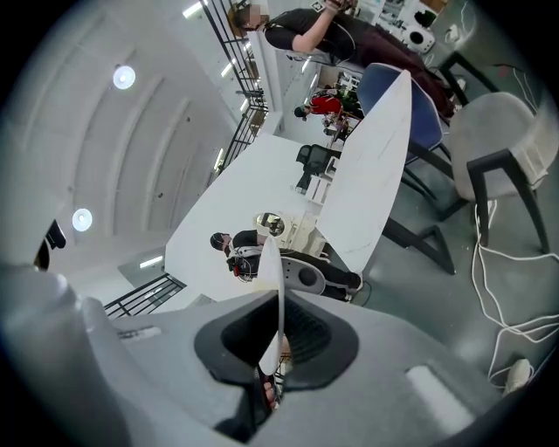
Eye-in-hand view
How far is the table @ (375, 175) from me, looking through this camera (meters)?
0.339 m
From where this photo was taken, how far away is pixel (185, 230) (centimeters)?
257.5 cm
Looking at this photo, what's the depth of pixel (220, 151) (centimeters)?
588.6 cm
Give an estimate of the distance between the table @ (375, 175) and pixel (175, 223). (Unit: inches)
282.5 in
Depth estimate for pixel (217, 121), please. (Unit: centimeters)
464.2 cm
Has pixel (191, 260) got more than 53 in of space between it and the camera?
Yes
